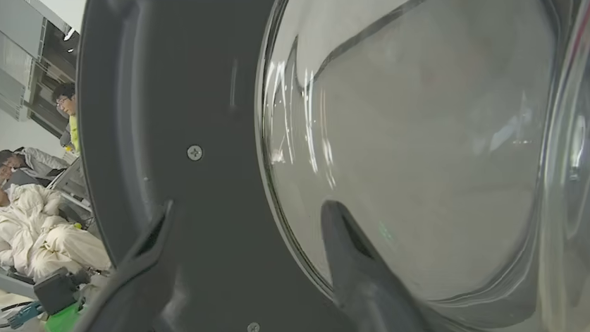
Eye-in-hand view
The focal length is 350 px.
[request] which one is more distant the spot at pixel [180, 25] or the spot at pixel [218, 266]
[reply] spot at pixel [218, 266]
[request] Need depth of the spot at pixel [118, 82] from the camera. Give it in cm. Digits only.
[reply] 14
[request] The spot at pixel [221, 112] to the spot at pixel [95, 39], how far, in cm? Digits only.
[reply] 7
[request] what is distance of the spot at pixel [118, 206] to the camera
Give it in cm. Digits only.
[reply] 15
